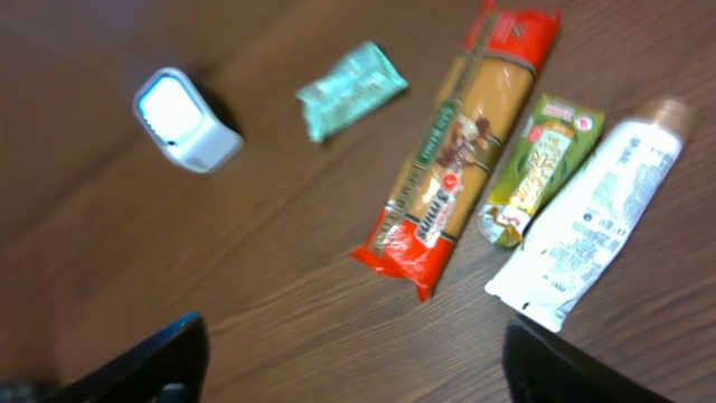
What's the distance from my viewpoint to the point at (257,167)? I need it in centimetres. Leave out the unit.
51.6
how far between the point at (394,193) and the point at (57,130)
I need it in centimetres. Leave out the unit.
58.8
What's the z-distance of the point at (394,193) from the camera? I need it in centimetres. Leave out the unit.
38.9
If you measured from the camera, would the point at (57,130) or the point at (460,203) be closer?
point at (460,203)
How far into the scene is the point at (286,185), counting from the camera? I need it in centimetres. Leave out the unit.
48.8
